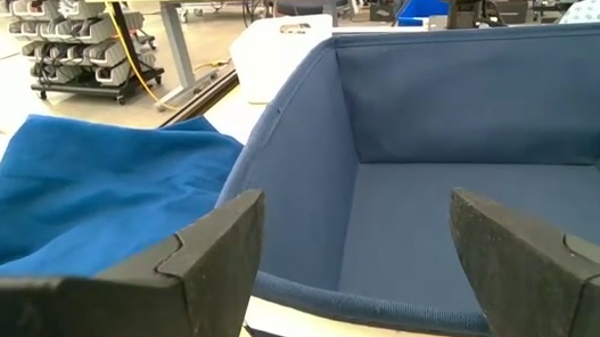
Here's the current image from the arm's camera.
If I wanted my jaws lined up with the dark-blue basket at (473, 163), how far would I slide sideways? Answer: Right: 13.5 cm.
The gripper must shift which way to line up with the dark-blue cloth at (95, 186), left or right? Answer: Left.
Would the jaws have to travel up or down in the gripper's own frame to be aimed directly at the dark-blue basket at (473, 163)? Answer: Down.
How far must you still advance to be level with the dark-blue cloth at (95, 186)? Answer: 15.5 cm.
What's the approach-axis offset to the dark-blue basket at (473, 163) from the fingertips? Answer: 24.1 cm.
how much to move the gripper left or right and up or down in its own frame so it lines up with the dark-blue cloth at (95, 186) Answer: Left: 18.8 cm; down: 7.1 cm.
